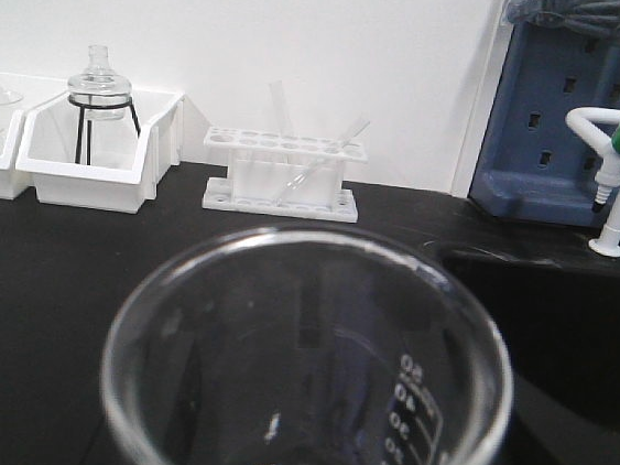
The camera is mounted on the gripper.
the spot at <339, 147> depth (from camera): 29in.
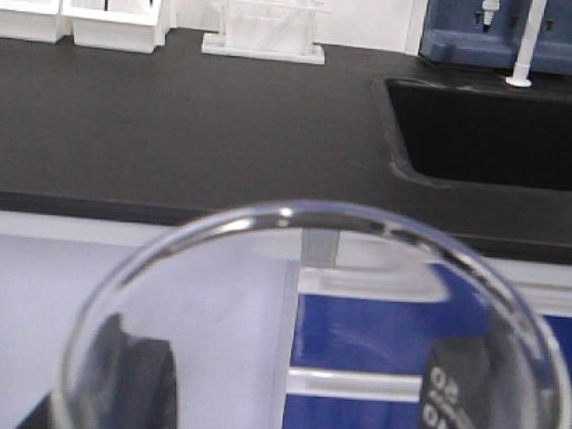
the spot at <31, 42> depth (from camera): 45in.
